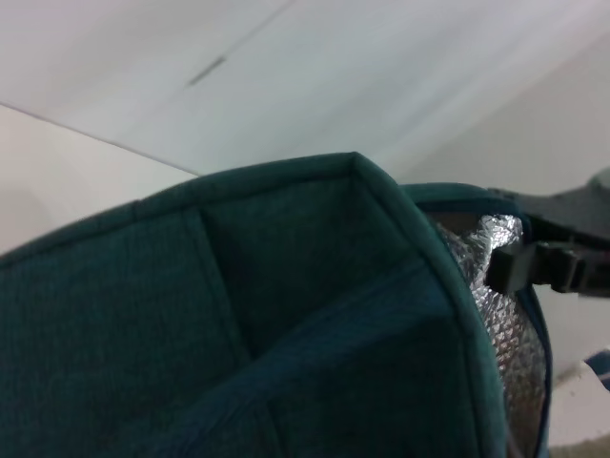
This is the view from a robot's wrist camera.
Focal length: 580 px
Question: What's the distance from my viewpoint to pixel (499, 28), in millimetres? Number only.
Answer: 893

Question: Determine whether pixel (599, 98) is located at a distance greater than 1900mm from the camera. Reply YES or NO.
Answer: NO

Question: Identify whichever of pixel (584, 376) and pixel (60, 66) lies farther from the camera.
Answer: pixel (584, 376)

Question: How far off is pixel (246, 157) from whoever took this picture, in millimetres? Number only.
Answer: 819

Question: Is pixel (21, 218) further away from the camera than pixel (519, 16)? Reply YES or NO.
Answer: NO

